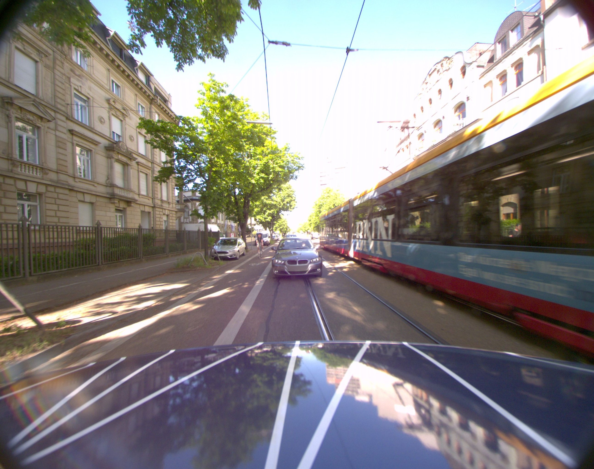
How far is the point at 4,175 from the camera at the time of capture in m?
10.3

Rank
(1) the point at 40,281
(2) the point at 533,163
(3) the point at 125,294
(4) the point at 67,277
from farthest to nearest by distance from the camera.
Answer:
(4) the point at 67,277 > (1) the point at 40,281 > (3) the point at 125,294 > (2) the point at 533,163

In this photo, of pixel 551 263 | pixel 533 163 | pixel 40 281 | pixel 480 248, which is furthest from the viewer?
pixel 40 281

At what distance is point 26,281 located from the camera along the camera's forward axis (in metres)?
6.69

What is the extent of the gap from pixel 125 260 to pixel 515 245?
1476 cm

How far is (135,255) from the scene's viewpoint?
11.8 metres

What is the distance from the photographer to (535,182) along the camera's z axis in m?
4.36

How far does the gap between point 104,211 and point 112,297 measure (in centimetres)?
1443

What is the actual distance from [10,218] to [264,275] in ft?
44.7

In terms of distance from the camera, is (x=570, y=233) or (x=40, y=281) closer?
(x=570, y=233)

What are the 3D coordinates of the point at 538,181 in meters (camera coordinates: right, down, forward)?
(4.94, -1.13, 4.28)

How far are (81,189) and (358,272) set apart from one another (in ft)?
62.4

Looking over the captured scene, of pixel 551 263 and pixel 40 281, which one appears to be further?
pixel 40 281

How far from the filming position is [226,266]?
1129 centimetres

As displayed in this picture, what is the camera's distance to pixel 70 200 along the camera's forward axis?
13.7 meters

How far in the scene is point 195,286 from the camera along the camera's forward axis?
24.4ft

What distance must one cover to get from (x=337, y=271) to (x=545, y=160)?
7.09 metres

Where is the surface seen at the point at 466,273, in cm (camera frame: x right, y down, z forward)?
(281, 61, 347)

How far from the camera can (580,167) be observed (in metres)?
3.60

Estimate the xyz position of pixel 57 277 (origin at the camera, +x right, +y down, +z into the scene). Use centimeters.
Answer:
(-865, 146, 751)

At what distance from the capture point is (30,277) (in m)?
6.82

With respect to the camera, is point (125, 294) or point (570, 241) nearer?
point (570, 241)

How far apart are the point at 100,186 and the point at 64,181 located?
279 cm
